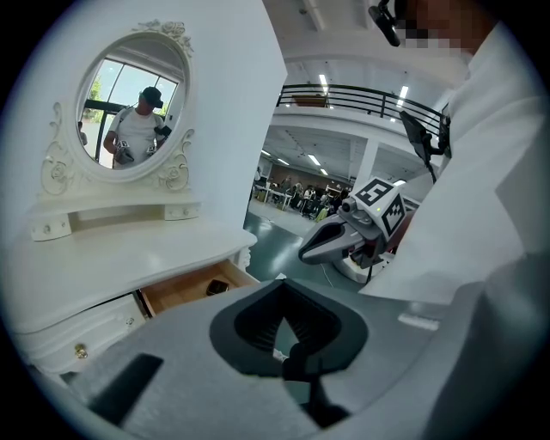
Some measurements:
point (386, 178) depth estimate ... 3.28m
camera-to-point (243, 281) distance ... 0.45m
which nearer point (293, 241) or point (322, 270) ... point (322, 270)
